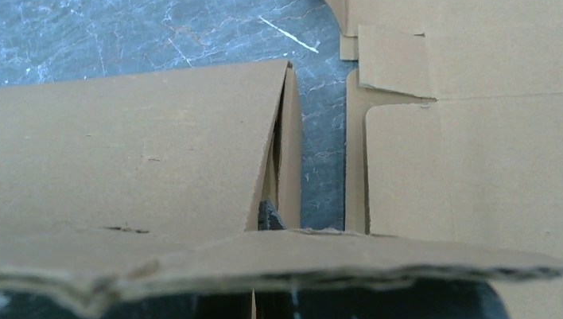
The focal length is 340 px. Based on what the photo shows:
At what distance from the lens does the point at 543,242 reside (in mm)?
223

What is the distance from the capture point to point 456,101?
25.9 cm

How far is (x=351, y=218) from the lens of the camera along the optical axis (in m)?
0.239

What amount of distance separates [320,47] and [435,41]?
0.090 m

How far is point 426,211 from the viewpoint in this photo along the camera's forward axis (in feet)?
0.759

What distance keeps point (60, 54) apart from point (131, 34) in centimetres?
8.1

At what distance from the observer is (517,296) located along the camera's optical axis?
215mm

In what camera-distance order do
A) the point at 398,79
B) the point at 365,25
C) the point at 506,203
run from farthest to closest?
1. the point at 365,25
2. the point at 398,79
3. the point at 506,203

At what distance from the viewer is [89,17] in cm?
34.9

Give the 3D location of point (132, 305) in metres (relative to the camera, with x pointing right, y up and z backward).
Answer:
(-0.014, -0.013, -0.030)

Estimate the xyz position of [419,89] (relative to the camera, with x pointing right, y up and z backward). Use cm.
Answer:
(10.1, 5.2, -26.1)

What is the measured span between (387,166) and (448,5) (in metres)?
0.153

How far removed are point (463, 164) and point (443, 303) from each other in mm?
239

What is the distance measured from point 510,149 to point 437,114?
52mm

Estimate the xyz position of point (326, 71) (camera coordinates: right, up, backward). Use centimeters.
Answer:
(3.6, 7.3, -28.8)

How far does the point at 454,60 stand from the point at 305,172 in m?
0.142

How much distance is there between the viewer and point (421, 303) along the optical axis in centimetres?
3.2

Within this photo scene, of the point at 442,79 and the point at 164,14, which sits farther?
the point at 164,14

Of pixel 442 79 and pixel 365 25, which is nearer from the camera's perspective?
pixel 442 79

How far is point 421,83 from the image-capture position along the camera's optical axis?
0.866 feet

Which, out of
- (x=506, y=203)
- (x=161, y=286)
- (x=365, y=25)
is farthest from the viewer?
(x=365, y=25)

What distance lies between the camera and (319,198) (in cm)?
25.5

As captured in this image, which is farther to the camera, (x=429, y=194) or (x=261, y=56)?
(x=261, y=56)
